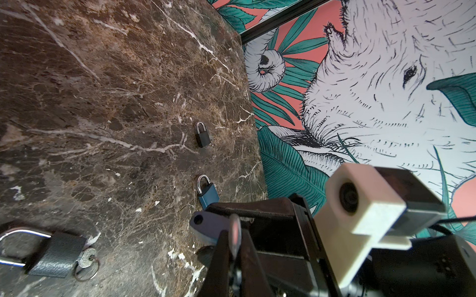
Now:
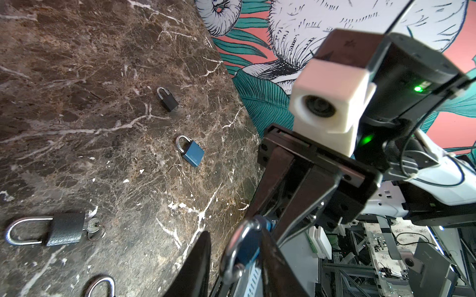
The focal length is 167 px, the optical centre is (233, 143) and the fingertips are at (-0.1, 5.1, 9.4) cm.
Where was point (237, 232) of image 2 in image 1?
out of view
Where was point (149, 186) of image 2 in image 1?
[157, 222]
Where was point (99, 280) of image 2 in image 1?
out of view
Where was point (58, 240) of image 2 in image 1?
[44, 268]
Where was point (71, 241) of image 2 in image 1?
[57, 274]
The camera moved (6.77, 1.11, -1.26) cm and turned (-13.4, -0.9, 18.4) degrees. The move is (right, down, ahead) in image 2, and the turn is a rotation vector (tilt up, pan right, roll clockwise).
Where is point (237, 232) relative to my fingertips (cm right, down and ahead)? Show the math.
In image 1: out of view, so can't triangulate
Estimated depth: about 8.3 cm
Right of the camera: about 0.2 cm
Down from the camera: about 4.2 cm
Offset = (right, down, depth) - fingertips = (0.2, 4.2, 8.3) - (-0.1, 5.1, 9.4) = (0.3, -0.9, -1.1) cm
Between the fingers? maybe
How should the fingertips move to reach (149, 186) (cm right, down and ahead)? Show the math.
In image 1: (157, 222)
Lens distortion: small
Corrected for the turn = (157, 222) rotated by (13.4, 0.9, -18.4) degrees = (187, 196)
Parallax in x = 187 - 149 = 38 px
Pixels from centre = 187 - 233 = -46 px
Depth = (focal length * move right - pixels from centre * move ahead) / parallax = (167 * 6.77 - (-46) * (-1.26)) / 38 = (1130.59 - 57.96) / 38 = 1072.63 / 38 = 28.2 cm
Right of the camera: about -14.2 cm
Down from the camera: about 6.8 cm
Offset = (right, down, depth) - fingertips = (-14.2, 6.8, 28.2) - (-0.1, 5.1, 9.4) = (-14.1, 1.7, 18.8) cm
Between the fingers? no
